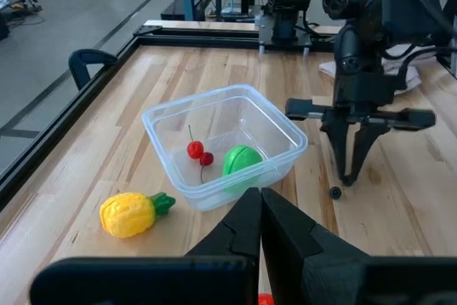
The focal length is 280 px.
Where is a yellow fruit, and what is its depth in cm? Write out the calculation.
Location: (128, 211)
Endpoints: (137, 192), (137, 233)
Apparent size = 233 - 192 = 41 px
Real size ≈ 4.4 cm
Depth = focal length · real size / apparent size = 280 · 4.4 / 41 = 30.0 cm
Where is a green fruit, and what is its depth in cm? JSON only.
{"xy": [242, 157], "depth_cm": 33.9}
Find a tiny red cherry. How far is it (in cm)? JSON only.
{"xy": [195, 150], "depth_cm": 38.7}
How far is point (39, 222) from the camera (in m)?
0.321
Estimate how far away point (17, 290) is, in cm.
26.7
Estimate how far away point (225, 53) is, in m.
0.668
